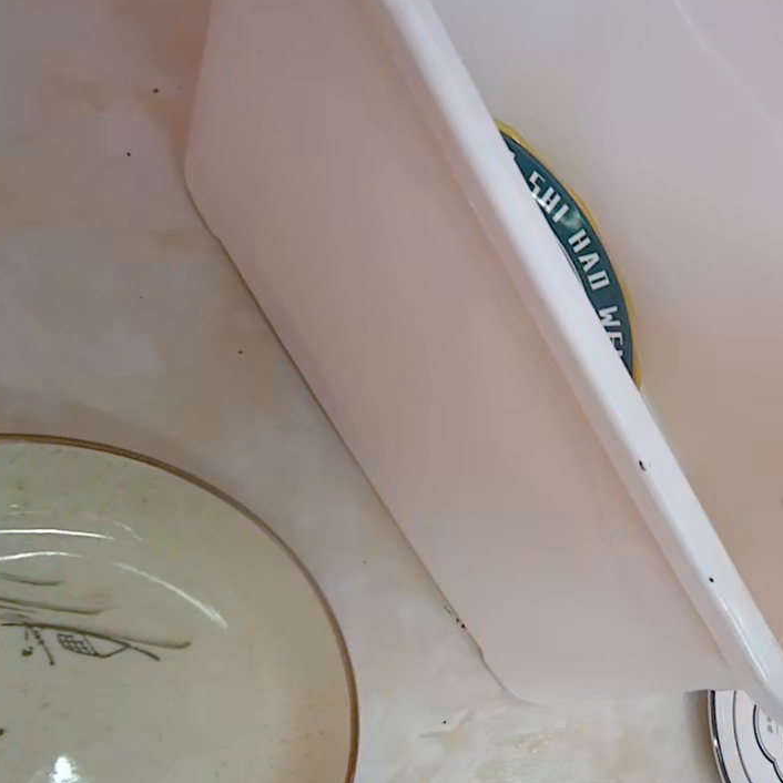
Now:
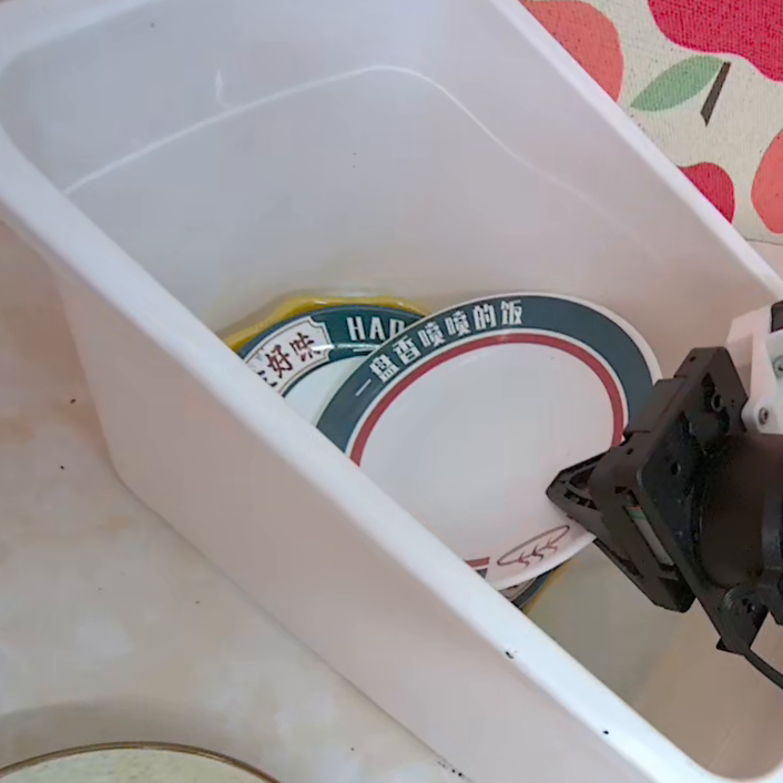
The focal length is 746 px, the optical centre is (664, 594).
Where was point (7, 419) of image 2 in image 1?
[81, 80]
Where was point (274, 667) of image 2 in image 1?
[305, 449]
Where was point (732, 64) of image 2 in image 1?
out of view
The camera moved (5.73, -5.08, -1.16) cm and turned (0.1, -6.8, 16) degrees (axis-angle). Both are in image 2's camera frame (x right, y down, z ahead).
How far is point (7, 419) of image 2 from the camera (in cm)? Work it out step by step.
Match in image 1: (81, 80)
Lens distortion: small, but non-square pixels can throw off triangulation
Estimated depth ≈ 33.5 cm
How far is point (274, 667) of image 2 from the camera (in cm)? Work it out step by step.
Match in image 1: (305, 449)
Lens distortion: small, but non-square pixels can throw off triangulation
Estimated depth ≈ 35.3 cm
